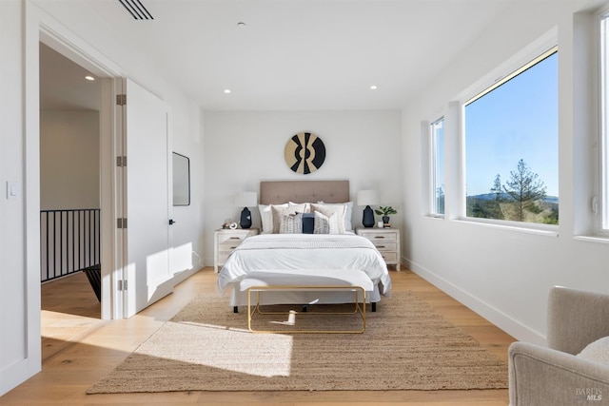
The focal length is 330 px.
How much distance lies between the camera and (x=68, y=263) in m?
5.36

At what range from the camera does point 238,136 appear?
567 cm

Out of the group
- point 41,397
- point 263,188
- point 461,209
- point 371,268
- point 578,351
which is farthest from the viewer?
point 263,188

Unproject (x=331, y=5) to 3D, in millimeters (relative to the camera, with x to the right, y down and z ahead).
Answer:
(219, -1596, 2664)

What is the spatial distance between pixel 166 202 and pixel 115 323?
1.40 meters

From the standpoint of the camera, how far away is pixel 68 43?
2.44 m

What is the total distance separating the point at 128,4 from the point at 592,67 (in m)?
3.21

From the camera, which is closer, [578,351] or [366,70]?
[578,351]

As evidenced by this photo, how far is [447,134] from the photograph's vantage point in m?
3.87

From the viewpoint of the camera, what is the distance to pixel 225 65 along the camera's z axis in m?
3.79

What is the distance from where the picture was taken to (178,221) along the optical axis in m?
4.55

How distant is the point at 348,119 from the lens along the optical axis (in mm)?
5684

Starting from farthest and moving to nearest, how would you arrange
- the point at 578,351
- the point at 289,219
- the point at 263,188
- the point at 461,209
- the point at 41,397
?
the point at 263,188 > the point at 289,219 > the point at 461,209 > the point at 41,397 > the point at 578,351

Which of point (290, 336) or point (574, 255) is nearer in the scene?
point (574, 255)

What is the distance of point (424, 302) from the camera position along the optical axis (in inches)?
139

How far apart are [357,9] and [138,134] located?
236 cm

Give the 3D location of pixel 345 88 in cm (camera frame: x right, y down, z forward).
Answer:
(58, -160, 462)

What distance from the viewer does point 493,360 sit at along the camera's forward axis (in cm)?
219

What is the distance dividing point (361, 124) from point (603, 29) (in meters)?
3.78

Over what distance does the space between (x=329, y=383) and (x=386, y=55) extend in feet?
10.6

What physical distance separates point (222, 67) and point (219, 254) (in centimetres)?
268

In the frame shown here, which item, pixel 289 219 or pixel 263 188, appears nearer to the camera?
pixel 289 219

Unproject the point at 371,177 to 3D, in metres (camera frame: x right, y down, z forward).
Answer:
(1.15, -0.44, 5.68)
